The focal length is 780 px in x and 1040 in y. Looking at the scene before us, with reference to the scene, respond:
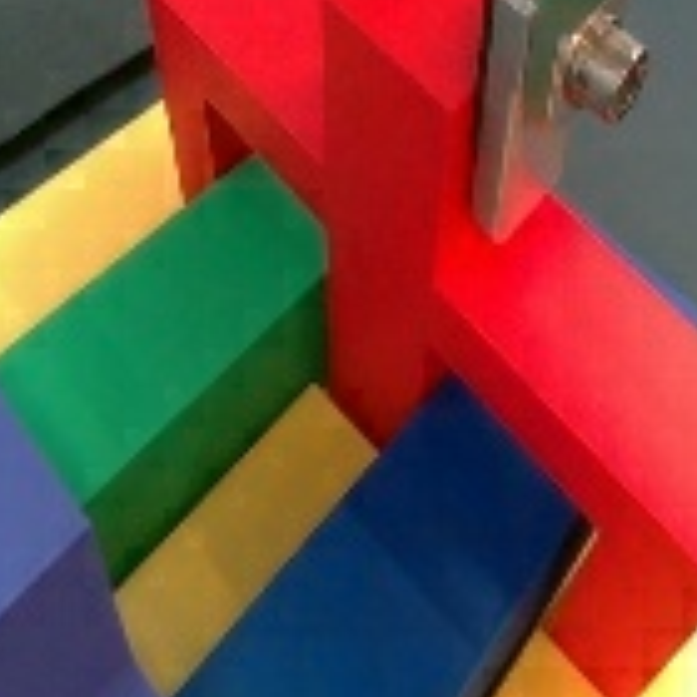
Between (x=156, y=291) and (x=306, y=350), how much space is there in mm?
39

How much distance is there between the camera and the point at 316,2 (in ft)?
0.576

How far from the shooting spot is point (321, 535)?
15.5 centimetres

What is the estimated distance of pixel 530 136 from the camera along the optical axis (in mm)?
117

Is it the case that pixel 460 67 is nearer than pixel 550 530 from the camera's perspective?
Yes

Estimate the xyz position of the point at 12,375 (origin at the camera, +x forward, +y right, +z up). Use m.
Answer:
(0.173, -0.073, -0.004)

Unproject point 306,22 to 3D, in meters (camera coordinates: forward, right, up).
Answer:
(0.173, -0.009, 0.055)

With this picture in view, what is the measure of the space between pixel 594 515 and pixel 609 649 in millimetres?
32

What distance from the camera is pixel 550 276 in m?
0.142

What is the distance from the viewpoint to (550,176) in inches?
5.08

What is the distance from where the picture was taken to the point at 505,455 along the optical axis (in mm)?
165

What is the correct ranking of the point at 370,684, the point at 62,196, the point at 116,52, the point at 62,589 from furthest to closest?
the point at 116,52
the point at 62,196
the point at 370,684
the point at 62,589

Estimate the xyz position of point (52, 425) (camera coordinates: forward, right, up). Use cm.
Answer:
(16.8, -6.2, -1.2)

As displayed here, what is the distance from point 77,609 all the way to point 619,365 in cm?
9.2

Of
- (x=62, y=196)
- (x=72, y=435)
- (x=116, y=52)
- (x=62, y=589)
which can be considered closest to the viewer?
(x=62, y=589)

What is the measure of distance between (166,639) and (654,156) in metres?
0.263

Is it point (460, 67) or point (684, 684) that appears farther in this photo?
point (684, 684)

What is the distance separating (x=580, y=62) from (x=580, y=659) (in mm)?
103

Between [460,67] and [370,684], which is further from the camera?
[370,684]

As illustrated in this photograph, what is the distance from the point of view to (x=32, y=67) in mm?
322

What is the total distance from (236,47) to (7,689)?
0.349 ft

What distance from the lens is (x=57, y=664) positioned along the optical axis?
0.371 ft

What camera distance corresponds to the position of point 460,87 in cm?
11.4
